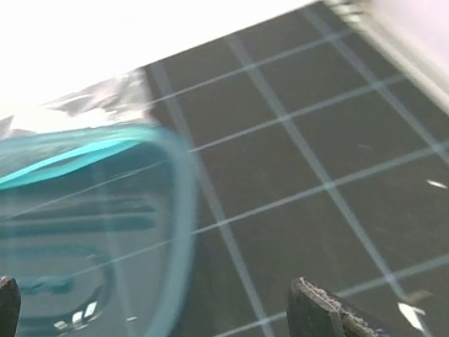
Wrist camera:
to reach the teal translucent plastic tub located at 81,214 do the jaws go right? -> Nope.
